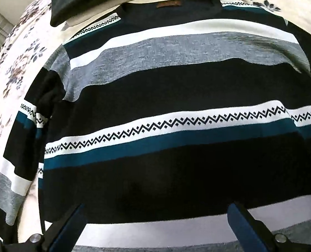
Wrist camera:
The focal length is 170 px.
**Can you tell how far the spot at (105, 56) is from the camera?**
9.9 inches.

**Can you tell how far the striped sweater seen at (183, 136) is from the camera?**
6.2 inches.

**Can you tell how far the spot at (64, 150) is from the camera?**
7.6 inches.

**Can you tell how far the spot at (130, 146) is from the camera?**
6.7 inches.

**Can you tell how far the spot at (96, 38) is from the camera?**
11.1 inches.

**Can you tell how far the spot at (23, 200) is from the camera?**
7.5 inches.

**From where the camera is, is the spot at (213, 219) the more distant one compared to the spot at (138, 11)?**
No.

